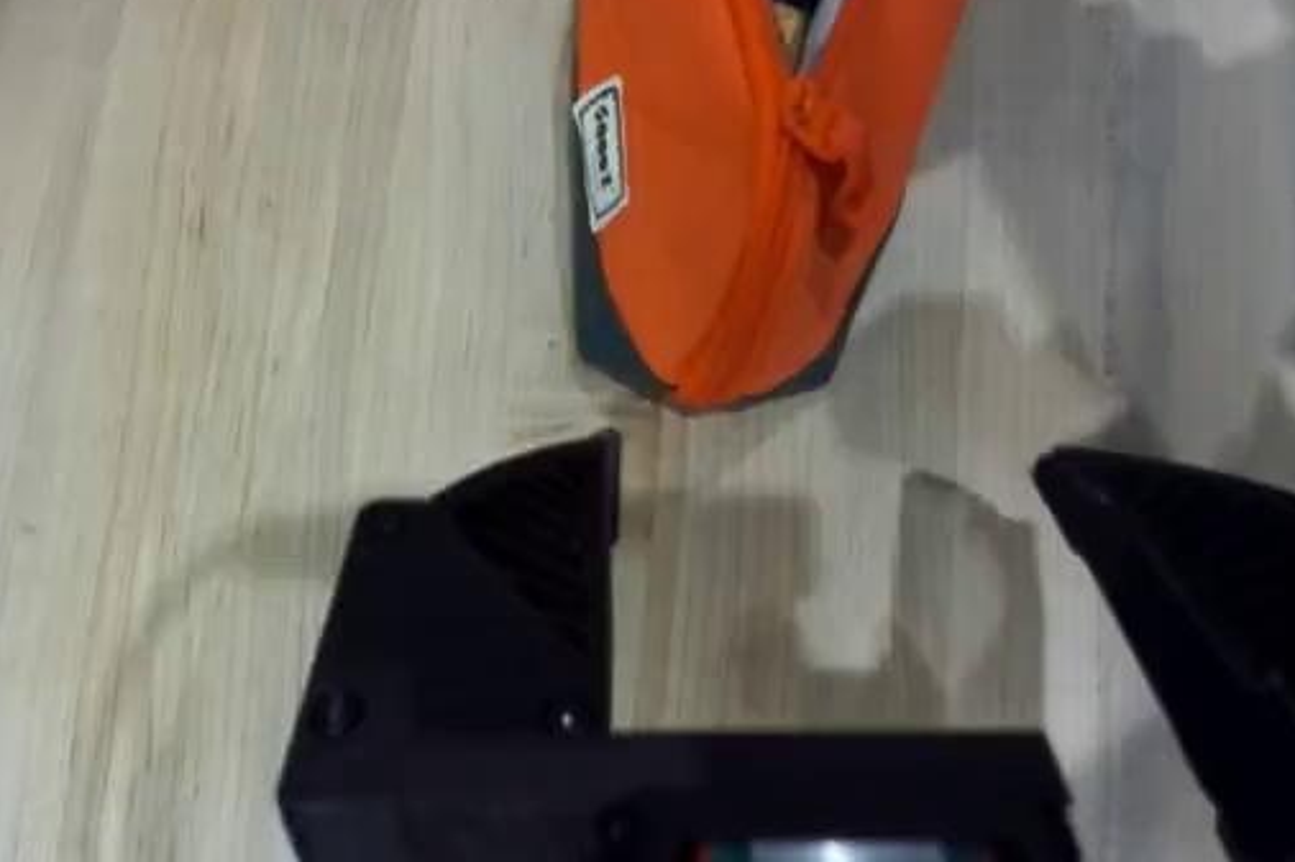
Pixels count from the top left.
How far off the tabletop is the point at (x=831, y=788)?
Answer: 20.4 cm
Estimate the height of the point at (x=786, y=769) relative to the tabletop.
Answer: 20.2 cm
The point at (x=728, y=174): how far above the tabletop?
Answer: 8.1 cm
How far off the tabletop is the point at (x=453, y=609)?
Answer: 17.5 cm
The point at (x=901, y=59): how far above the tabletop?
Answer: 8.2 cm
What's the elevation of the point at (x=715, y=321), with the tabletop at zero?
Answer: 6.2 cm
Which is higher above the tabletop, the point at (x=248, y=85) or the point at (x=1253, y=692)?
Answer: the point at (x=1253, y=692)
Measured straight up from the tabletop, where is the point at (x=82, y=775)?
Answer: 0.0 cm
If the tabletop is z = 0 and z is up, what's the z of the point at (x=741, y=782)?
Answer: 20.2 cm
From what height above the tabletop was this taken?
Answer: 28.1 cm
